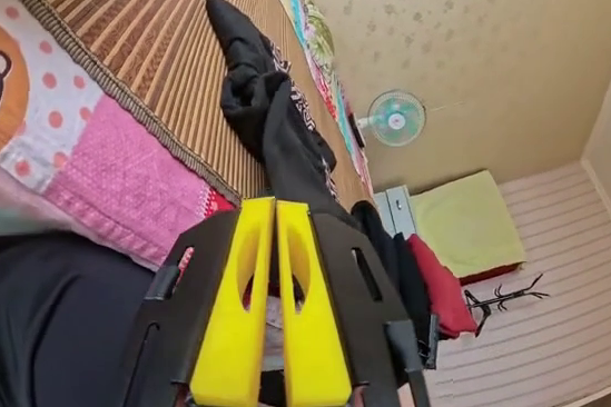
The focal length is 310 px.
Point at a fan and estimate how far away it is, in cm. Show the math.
Position in the image: (395, 118)
Opposite edges: (372, 101), (418, 134)
Apparent span = √((418 - 372)² + (134 - 101)²) = 57 px
True span ≈ 41.0 cm
Depth = focal length · true span / apparent span = 310 · 41.0 / 57 = 223.0 cm
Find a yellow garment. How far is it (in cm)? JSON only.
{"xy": [470, 229], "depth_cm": 287.1}
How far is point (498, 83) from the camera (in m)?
2.192
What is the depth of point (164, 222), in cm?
24.0
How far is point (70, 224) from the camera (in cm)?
18.8
